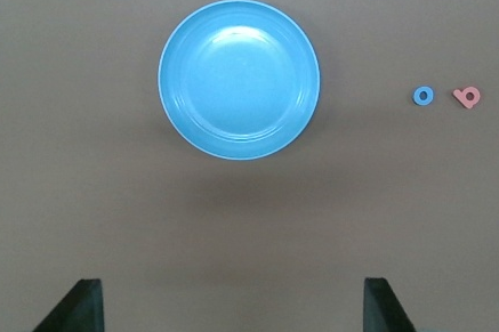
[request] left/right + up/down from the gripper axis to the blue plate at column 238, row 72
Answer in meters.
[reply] 0.021 to the left / 0.087 up
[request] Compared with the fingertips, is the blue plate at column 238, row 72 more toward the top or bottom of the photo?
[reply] top
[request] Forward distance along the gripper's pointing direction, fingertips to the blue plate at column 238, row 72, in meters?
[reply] 0.402
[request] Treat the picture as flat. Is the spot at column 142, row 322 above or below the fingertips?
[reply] below
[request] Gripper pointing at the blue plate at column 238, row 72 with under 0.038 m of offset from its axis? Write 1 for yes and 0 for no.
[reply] 0
